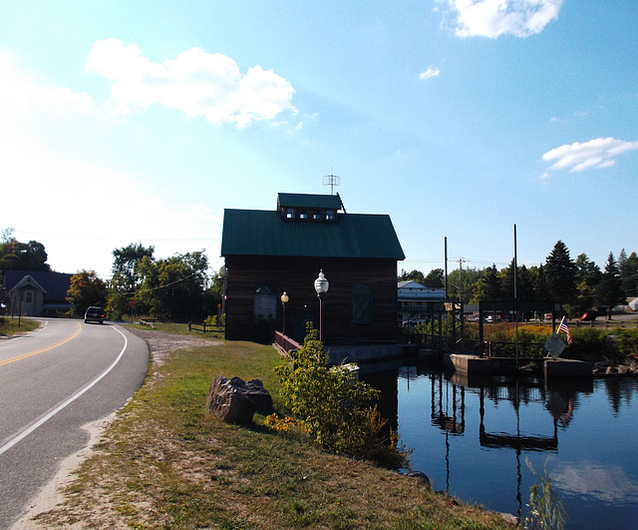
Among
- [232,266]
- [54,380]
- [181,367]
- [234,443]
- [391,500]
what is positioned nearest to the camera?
[391,500]

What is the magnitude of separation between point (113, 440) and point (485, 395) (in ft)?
60.2

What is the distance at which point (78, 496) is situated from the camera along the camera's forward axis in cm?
530

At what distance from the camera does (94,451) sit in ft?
22.7

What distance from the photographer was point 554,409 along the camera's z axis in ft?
61.7

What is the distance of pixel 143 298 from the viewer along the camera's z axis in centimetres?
7300

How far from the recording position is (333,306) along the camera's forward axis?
34438 millimetres

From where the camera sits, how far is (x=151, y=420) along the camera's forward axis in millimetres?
8836

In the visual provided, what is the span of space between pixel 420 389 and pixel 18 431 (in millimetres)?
18718

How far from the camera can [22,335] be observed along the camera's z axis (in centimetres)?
3173

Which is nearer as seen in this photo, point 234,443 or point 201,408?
point 234,443

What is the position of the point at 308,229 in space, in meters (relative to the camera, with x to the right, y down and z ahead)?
(-0.80, -2.73, 36.97)

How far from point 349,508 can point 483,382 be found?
2150cm

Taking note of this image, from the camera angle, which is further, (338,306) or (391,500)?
(338,306)

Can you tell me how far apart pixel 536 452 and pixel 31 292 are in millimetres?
80288

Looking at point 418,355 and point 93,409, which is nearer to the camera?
point 93,409

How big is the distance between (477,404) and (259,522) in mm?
16811

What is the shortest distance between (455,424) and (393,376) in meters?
10.3

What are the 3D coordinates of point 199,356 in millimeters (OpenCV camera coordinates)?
(-5011, 3858, 20406)

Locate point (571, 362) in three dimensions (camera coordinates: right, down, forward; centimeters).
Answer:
(1375, 531, 2639)

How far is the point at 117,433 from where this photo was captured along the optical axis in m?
7.88

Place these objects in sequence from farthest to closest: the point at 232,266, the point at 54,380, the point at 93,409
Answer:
the point at 232,266 > the point at 54,380 > the point at 93,409

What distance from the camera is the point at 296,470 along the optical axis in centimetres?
709
